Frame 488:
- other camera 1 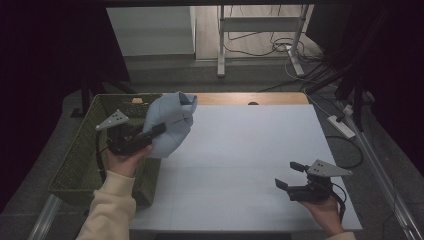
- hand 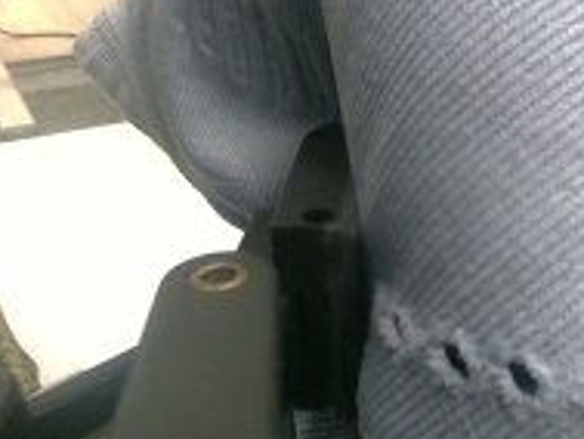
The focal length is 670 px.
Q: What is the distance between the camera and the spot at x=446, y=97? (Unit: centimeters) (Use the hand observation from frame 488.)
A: 7.3 centimeters
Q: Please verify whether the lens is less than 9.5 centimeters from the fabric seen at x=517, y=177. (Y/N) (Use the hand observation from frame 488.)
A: Y
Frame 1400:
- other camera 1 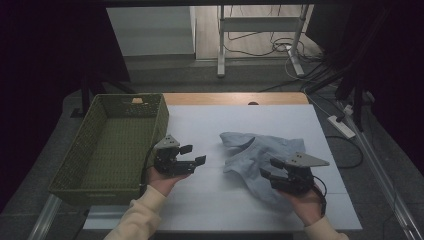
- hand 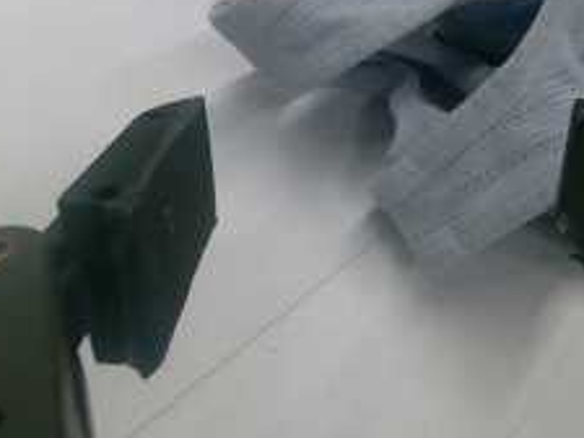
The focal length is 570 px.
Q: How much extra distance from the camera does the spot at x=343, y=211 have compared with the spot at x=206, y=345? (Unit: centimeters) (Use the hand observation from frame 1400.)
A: 4.8 centimeters
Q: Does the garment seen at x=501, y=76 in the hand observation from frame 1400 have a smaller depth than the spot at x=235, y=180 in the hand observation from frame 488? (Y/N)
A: N
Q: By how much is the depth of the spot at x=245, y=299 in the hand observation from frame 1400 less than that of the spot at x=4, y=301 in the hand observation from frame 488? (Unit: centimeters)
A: 14.8 centimeters
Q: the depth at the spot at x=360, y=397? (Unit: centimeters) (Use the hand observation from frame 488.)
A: 8.2 centimeters
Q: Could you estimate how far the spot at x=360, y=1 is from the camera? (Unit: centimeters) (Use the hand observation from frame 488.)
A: 7.9 centimeters
